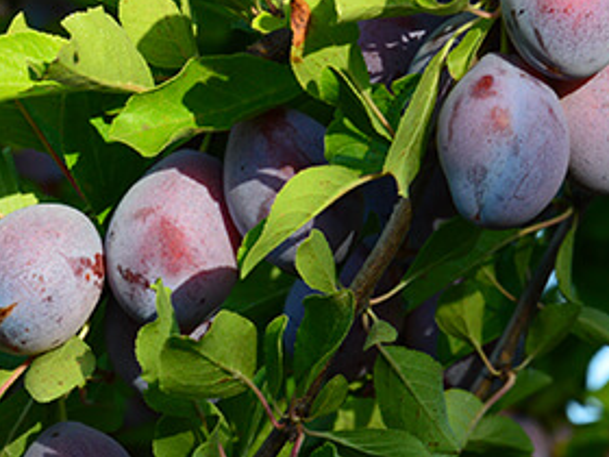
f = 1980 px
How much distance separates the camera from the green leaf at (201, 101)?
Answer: 19.8 inches
